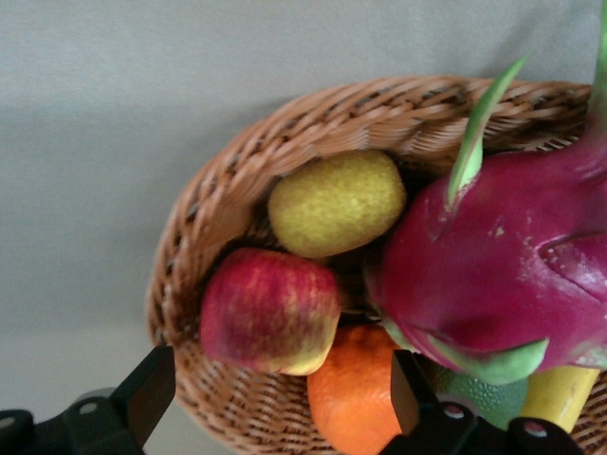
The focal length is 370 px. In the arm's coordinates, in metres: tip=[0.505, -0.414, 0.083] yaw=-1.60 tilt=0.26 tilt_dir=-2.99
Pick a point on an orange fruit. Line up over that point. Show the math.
Orange fruit: pixel (355, 402)
Going straight down, the gripper lands at: (283, 365)
Gap right in the image ≈ 0.037 m
Gap up in the image ≈ -0.038 m
Image right, in the arm's axes = (cos(yaw), sin(yaw)) = (cos(-1.60), sin(-1.60)) = (-0.029, -1.000)
Image up, in the arm's axes = (-sin(yaw), cos(yaw)) = (1.000, -0.029)
Move = gap right × image right + gap up × image up = 0.037 × (-0.029, -1.000) + (-0.038) × (1.000, -0.029) = (-0.039, -0.036) m
Target = tip + move = (0.505, -0.414) + (-0.039, -0.036) = (0.466, -0.450) m
Distance to move = √((-0.039)² + (-0.036)²) = 0.053 m
Lined up before the move (within 0.02 m)? 0.053 ≥ 0.02, so no
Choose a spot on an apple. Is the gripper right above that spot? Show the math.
Apple: pixel (270, 310)
Going straight down, the gripper lands at: (283, 365)
Gap right in the image ≈ -0.005 m
Gap up in the image ≈ 0.024 m
Image right, in the arm's axes = (cos(yaw), sin(yaw)) = (cos(-1.60), sin(-1.60)) = (-0.029, -1.000)
Image up, in the arm's axes = (-sin(yaw), cos(yaw)) = (1.000, -0.029)
Move = gap right × image right + gap up × image up = -0.005 × (-0.029, -1.000) + 0.024 × (1.000, -0.029) = (0.024, 0.004) m
Target = tip + move = (0.505, -0.414) + (0.024, 0.004) = (0.529, -0.410) m
Distance to move = √(0.024² + 0.004²) = 0.024 m
Lined up (within 0.02 m)? 0.024 ≥ 0.02, so no
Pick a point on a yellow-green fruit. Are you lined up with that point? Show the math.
Yellow-green fruit: pixel (338, 201)
Going straight down, the gripper lands at: (283, 365)
Gap right in the image ≈ 0.026 m
Gap up in the image ≈ 0.072 m
Image right, in the arm's axes = (cos(yaw), sin(yaw)) = (cos(-1.60), sin(-1.60)) = (-0.029, -1.000)
Image up, in the arm's axes = (-sin(yaw), cos(yaw)) = (1.000, -0.029)
Move = gap right × image right + gap up × image up = 0.026 × (-0.029, -1.000) + 0.072 × (1.000, -0.029) = (0.071, -0.028) m
Target = tip + move = (0.505, -0.414) + (0.071, -0.028) = (0.576, -0.442) m
Distance to move = √(0.071² + (-0.028)²) = 0.076 m
Lined up (within 0.02 m)? 0.076 ≥ 0.02, so no
